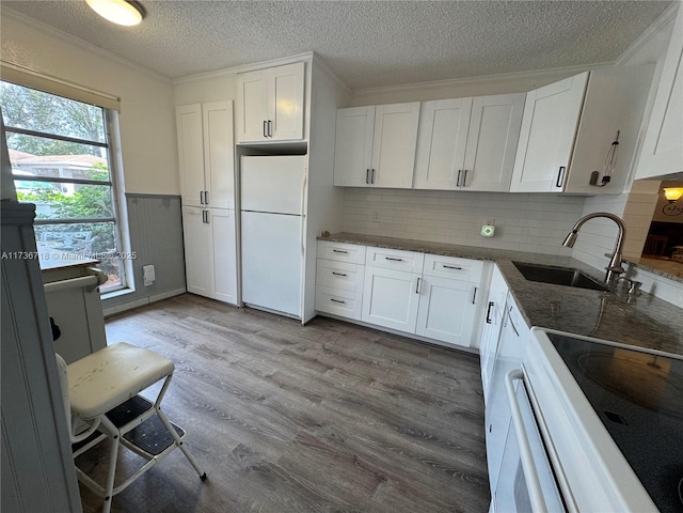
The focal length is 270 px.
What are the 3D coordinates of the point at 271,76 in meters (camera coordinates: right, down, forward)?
(-0.65, -1.67, 2.49)

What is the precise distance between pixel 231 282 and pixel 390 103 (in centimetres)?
268

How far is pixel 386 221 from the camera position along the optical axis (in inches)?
121

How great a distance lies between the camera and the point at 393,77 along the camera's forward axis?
2.64 metres

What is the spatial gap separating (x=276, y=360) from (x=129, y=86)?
120 inches

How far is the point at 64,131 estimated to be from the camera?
7.78 ft

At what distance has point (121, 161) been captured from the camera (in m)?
2.71

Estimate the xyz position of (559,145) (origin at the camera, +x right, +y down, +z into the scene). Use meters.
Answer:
(1.57, -0.79, 1.93)

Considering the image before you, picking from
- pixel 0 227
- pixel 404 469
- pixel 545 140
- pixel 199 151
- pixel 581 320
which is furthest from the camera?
pixel 199 151

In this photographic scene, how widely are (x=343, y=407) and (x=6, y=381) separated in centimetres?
151

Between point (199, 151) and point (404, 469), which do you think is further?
point (199, 151)

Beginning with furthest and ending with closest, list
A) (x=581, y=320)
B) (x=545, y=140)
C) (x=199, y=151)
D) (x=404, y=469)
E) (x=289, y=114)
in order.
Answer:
(x=199, y=151)
(x=289, y=114)
(x=545, y=140)
(x=404, y=469)
(x=581, y=320)

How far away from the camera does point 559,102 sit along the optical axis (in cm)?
192

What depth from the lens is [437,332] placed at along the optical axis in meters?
2.47

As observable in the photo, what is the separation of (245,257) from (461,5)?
275 cm

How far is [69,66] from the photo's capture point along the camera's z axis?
2.28 m

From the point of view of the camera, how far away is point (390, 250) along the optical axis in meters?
2.53

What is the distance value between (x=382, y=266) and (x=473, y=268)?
0.78 m

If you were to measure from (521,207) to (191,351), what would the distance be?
3233mm

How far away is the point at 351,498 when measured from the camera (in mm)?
1218

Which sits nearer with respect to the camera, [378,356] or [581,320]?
[581,320]

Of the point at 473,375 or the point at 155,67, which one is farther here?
the point at 155,67

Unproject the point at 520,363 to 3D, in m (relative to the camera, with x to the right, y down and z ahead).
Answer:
(0.69, 0.42, 1.04)
